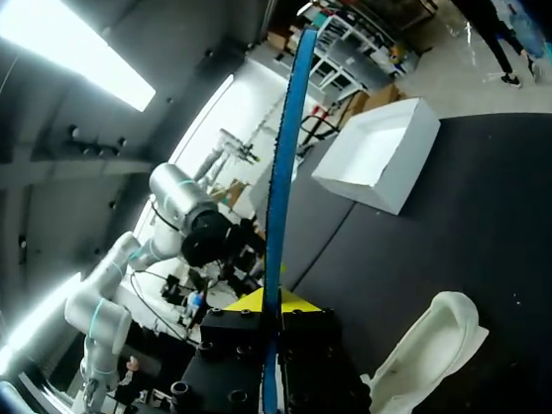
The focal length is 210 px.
### What's the length of the vector from pixel (187, 141) to pixel (251, 84)? Use m.
Estimated: 2.00 meters.

### Check: pixel (413, 324) nearer than 0.1 meters to camera? (yes/no)
no

### Pixel (156, 61) or pixel (187, 141), farther from camera?
Pixel (187, 141) is the more distant one.

### How much distance separates the camera from pixel (277, 66)? Use m.
Looks like 4.30 meters.

### How far does pixel (180, 152) sit from pixel (156, 61)? Use m.
About 2.19 meters.

### In this picture, how far from the camera is pixel (165, 299)? Use m.
The depth is 3.90 meters.

